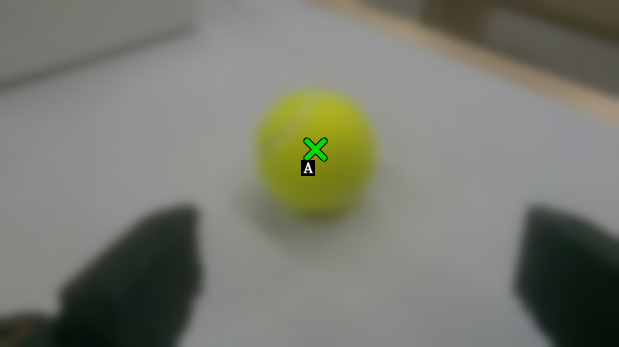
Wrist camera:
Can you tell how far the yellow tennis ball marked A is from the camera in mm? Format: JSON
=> {"estimate_mm": 204}
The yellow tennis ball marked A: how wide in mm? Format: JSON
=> {"estimate_mm": 61}
